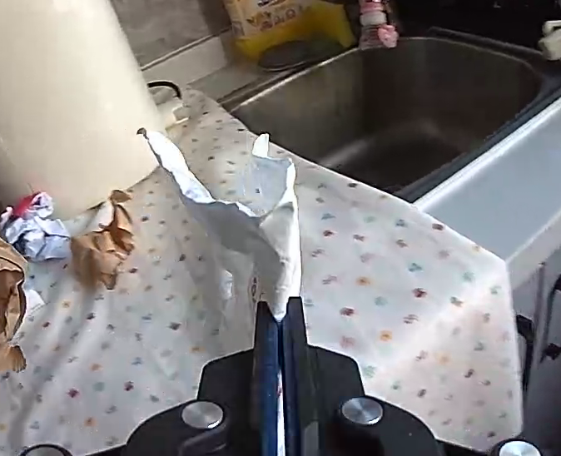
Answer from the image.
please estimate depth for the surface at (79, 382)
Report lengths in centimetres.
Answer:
33
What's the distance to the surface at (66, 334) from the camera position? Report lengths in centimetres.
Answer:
38
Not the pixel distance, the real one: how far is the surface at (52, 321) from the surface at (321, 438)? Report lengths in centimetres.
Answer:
37
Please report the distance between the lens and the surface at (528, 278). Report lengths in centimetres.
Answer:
37
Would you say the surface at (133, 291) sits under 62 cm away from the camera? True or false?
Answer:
true
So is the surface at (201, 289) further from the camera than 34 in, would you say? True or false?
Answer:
false
